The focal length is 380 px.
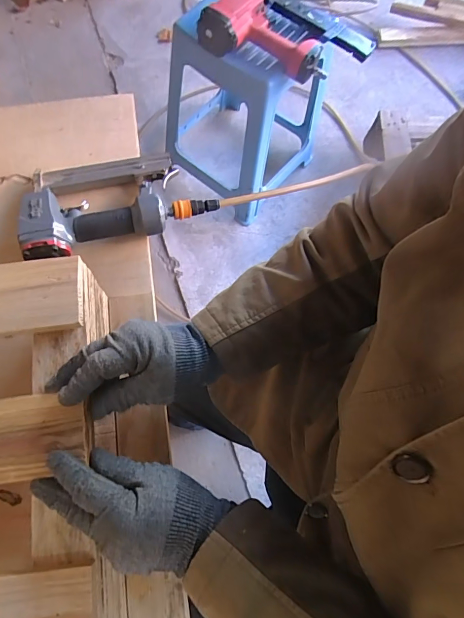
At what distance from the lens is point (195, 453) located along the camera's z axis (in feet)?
3.313

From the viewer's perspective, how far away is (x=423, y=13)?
1428 mm

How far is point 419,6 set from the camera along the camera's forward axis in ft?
4.670

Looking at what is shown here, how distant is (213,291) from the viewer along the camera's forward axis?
3.830 feet

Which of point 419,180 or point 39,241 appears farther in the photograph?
point 39,241

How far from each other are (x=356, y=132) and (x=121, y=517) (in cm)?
141.1

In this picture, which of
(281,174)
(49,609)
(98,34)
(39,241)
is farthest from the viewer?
(98,34)

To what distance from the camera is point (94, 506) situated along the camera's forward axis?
28.5cm

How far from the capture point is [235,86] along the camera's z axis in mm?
923

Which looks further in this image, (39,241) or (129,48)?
(129,48)

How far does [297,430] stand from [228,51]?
0.818m

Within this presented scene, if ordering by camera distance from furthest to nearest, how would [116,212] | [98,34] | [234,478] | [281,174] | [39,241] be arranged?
[98,34], [281,174], [234,478], [116,212], [39,241]

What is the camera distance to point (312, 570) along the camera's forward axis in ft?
0.968

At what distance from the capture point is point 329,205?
1.265m

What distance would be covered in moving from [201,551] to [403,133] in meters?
1.214

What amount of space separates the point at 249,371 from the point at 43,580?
0.257 meters

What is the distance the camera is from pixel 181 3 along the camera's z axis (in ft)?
4.572

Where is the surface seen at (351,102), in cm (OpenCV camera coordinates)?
(39.2, -70.1, 138.9)

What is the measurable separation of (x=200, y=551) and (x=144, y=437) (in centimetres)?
17.8

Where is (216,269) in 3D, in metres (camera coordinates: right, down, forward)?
(-0.060, -0.115, 1.191)

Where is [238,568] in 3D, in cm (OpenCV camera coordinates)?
(0.3, 19.8, 28.3)

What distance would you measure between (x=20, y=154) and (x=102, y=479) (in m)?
0.532

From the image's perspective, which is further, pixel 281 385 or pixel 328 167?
pixel 328 167
